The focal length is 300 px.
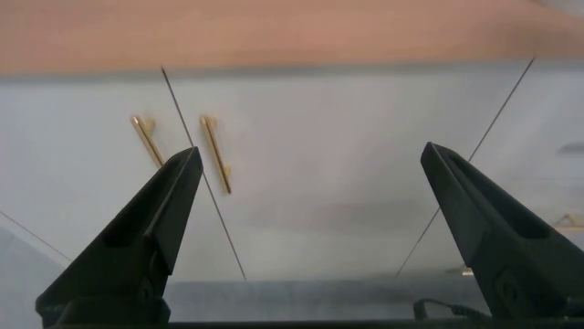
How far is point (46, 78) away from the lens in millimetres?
320

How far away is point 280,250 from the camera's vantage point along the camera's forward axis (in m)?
0.700

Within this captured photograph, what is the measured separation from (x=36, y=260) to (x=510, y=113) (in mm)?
983

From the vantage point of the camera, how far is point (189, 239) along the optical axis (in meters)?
0.651

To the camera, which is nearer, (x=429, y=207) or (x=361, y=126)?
(x=361, y=126)

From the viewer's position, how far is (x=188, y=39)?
0.288 m

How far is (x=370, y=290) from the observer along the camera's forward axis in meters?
0.947

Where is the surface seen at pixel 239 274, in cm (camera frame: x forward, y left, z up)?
(81.7, 14.7, -29.1)

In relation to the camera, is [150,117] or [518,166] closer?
[150,117]

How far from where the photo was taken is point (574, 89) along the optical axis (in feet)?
1.158

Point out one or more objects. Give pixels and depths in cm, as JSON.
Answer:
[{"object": "cabinet doors", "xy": [347, 183], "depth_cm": 49.2}]

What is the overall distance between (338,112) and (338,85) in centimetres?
4.3

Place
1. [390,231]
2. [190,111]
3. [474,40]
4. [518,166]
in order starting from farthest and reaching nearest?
1. [390,231]
2. [518,166]
3. [190,111]
4. [474,40]

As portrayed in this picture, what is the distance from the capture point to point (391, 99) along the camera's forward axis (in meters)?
0.353

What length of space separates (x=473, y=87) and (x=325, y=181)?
0.242 meters

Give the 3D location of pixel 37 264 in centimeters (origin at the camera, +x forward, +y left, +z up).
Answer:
(68.8, 60.5, -22.5)

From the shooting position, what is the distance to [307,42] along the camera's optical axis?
28.9cm

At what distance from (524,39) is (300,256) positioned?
1.955ft
